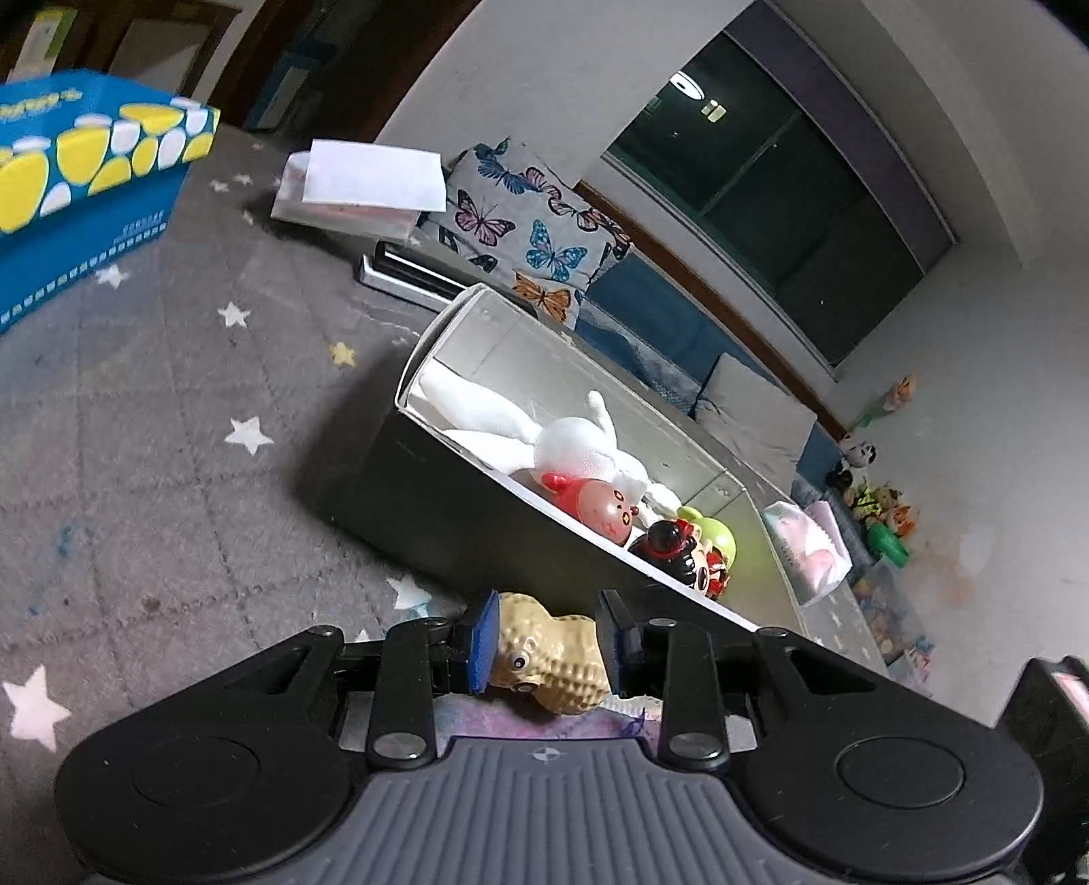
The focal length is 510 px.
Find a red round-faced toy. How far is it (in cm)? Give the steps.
Position in the image: (591, 502)
Opposite edges: (549, 472), (631, 527)
Span in pixels = sqrt((631 - 549)**2 + (527 - 472)**2) = 99 px
Real span ~ 5.7 cm
Depth = focal length * real span / span in pixels = 510 * 5.7 / 99 = 29.4 cm
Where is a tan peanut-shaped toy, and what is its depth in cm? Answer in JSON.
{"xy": [546, 655], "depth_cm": 19.5}
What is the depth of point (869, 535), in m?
2.03
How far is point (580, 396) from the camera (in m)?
0.37
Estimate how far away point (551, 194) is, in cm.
156.3
